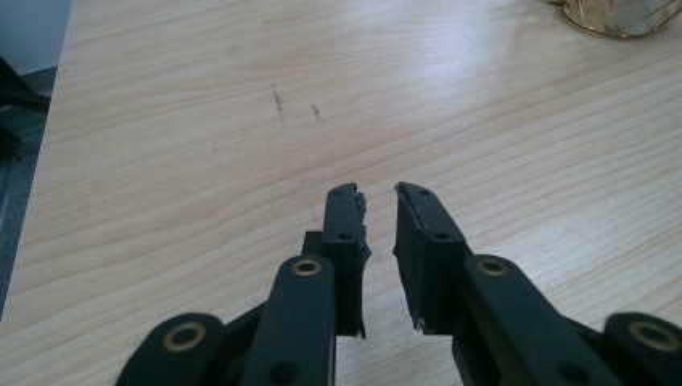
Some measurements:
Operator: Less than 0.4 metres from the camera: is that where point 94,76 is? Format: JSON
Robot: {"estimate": true}
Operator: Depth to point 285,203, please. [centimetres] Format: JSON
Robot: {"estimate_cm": 17.7}
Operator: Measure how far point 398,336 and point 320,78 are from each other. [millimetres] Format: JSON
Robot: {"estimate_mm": 168}
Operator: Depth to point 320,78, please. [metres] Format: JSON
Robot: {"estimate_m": 0.232}
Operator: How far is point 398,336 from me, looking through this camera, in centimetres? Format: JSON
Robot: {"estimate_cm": 13.6}
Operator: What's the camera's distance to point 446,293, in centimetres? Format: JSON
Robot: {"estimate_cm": 8.0}
